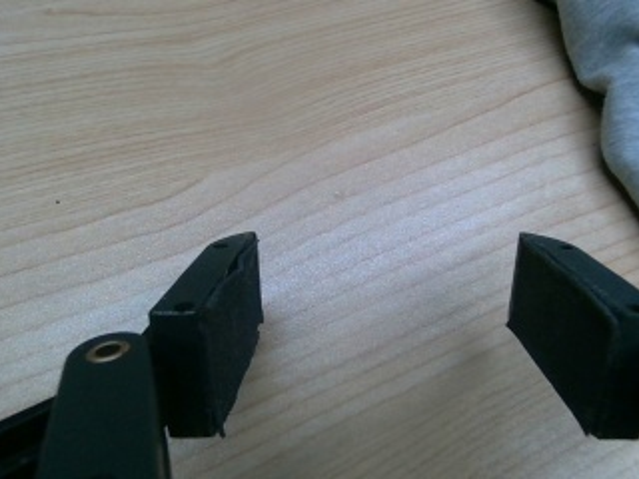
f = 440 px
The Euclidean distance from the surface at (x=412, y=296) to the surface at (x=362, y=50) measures 9.9cm.
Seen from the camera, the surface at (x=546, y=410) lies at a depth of 10.3cm.
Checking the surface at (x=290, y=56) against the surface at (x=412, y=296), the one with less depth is the surface at (x=412, y=296).
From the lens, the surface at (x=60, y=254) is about 12.1cm away.
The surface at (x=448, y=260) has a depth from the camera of 12.2cm.
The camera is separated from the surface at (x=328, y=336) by 11.1cm.
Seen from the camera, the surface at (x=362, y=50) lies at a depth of 16.3cm.
